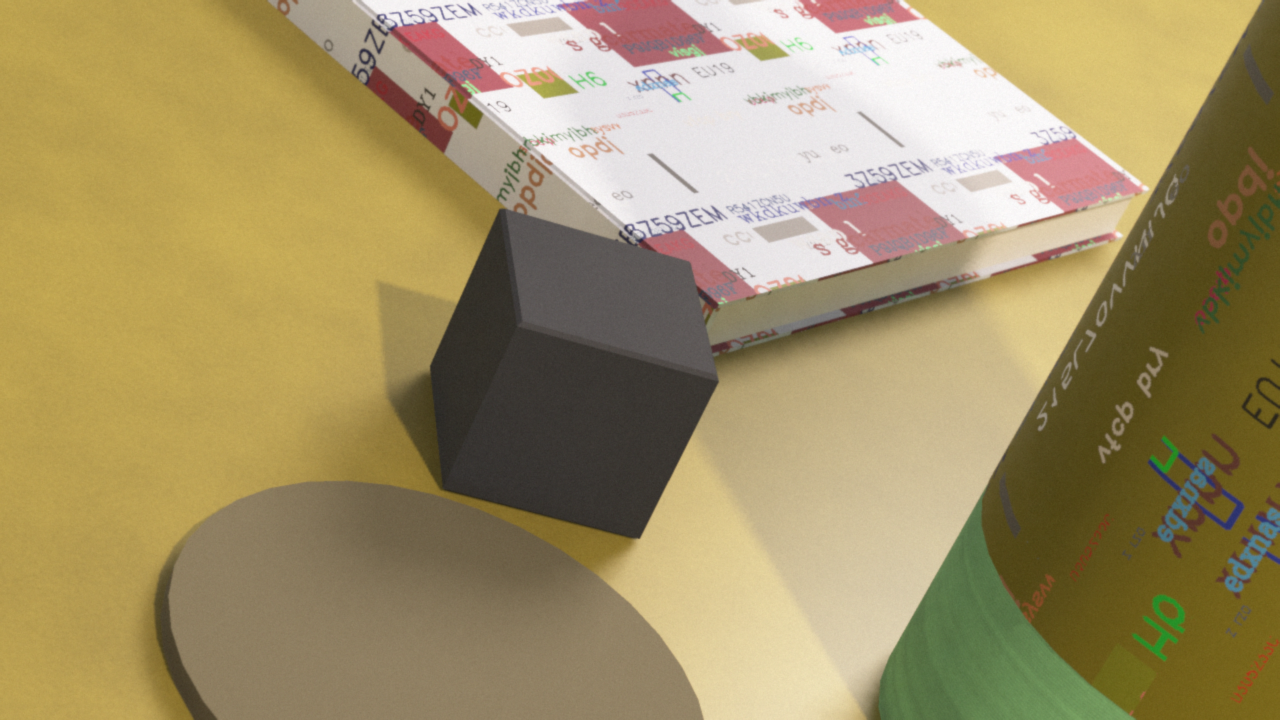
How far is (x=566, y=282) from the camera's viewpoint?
1.716 ft

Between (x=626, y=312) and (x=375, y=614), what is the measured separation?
0.239 ft

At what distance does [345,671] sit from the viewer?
0.469 meters

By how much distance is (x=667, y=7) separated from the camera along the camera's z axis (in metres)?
0.684

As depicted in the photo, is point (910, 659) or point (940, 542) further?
point (940, 542)

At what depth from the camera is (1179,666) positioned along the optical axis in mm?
469

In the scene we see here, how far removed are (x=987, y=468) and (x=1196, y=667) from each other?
139 mm

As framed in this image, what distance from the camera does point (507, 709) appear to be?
477mm

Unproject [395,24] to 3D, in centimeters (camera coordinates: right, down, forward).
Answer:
(-4.9, -6.7, 62.5)

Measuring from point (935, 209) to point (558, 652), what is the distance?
0.193 metres

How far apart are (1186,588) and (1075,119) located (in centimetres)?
31.0

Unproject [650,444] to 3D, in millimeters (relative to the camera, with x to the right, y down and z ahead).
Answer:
(2, 14, 524)

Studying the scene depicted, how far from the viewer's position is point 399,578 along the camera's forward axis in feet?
1.617

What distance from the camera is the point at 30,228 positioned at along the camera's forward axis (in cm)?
54.0

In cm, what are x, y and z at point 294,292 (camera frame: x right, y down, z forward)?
(-6.2, -1.2, 55.7)

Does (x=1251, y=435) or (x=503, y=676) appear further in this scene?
(x=503, y=676)

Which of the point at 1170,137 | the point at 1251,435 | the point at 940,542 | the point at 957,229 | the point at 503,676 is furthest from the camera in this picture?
the point at 1170,137

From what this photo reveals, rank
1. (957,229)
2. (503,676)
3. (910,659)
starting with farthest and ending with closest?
1. (957,229)
2. (910,659)
3. (503,676)

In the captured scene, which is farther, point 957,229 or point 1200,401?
point 957,229

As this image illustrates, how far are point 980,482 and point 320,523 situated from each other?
0.154 meters

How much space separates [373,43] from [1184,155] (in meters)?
0.208

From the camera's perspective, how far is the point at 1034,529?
1.595ft

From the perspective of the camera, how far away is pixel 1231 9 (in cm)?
86.6
